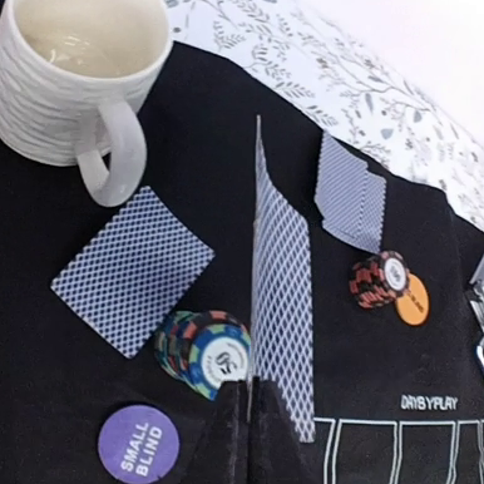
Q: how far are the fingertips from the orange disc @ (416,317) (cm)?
Around 32cm
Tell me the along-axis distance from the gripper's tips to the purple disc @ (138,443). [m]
Around 0.05m
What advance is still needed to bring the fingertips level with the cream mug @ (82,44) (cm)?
Around 21cm
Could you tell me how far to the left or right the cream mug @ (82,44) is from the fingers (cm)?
Left by 11cm
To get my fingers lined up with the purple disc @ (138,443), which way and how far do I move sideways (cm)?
Left by 6cm
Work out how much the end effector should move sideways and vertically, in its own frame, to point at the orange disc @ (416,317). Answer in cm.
Right by 16cm, down by 18cm
